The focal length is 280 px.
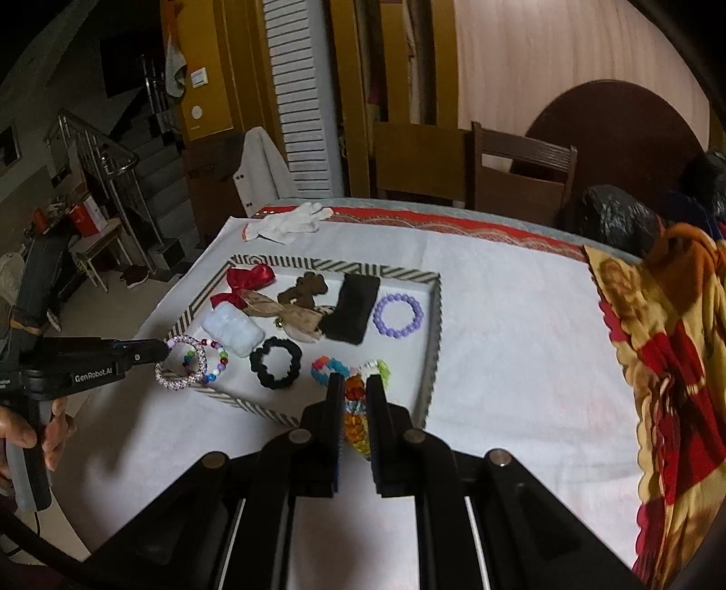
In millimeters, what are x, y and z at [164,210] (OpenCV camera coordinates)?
(-1700, -908, 1997)

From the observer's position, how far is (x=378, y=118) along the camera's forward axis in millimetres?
920

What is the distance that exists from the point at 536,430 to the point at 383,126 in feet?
3.259

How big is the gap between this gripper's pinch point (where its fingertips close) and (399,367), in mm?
180

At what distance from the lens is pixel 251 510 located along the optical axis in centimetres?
4.7

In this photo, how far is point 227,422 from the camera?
0.266 metres

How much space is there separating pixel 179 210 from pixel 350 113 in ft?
6.601

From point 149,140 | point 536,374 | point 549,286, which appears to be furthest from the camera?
point 149,140

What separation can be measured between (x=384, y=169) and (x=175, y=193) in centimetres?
223.6

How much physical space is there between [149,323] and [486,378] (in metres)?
0.514

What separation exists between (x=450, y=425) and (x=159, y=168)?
10.956ft

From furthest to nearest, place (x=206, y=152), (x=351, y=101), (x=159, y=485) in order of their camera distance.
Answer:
(x=206, y=152) → (x=351, y=101) → (x=159, y=485)

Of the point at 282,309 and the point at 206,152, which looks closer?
the point at 282,309

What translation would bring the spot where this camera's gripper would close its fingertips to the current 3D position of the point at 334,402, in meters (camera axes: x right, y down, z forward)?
(-0.007, -0.003, -0.033)

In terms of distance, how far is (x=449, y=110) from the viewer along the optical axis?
73.5 cm

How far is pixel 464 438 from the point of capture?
0.236 metres

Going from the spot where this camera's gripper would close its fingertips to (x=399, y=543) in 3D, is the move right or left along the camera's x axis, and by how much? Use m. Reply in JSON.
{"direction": "right", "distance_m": 0.040}

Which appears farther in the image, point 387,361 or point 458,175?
point 458,175

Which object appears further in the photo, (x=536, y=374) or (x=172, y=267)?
(x=172, y=267)

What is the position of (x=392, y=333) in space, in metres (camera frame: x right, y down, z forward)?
(0.050, 0.027, 0.329)

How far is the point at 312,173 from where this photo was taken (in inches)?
42.77

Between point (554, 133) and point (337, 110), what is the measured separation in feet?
2.989

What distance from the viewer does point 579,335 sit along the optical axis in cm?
29.8

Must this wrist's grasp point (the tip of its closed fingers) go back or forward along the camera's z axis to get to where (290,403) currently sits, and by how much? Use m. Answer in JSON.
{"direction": "forward", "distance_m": 0.150}

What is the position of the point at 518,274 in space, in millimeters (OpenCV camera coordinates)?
(277, -60, 396)

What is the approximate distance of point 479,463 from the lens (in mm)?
67

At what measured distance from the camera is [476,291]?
14.82 inches
